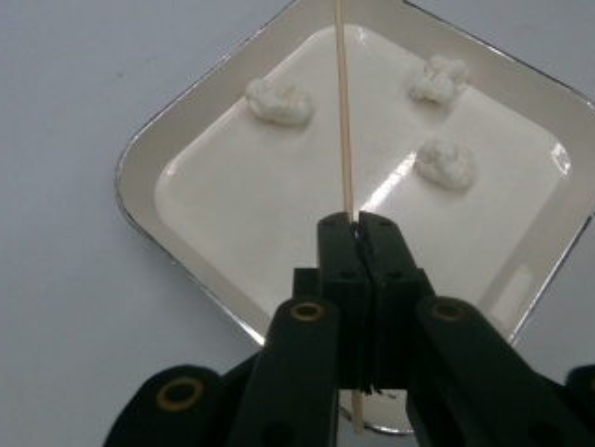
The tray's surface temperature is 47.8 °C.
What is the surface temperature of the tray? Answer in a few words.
47.8 °C
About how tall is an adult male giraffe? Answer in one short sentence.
An adult male giraffe is about 5 to 5.5 metres tall.
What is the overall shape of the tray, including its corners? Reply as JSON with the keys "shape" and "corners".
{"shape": "square", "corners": "rounded"}
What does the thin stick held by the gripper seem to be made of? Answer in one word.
Wood
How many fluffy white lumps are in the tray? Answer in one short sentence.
There are three fluffy white lumps in the tray.
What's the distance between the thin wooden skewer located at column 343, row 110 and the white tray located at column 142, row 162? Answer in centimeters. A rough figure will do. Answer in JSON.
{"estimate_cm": 9}
